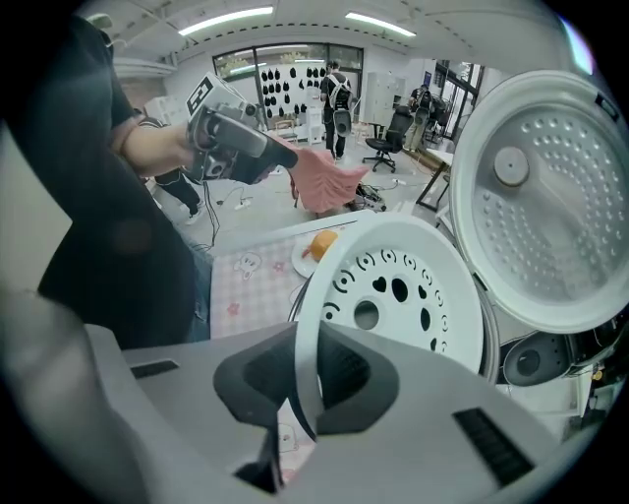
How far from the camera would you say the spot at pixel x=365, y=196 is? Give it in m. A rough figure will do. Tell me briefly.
Close to 1.7 m.
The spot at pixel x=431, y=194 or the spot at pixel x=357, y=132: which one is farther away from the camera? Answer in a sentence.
I'd go with the spot at pixel x=357, y=132.
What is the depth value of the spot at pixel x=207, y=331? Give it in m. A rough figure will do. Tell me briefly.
Estimated at 0.3 m.
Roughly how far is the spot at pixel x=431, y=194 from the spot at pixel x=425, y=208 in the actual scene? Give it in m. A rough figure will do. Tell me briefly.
Around 0.4 m.
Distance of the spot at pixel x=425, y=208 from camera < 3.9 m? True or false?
True
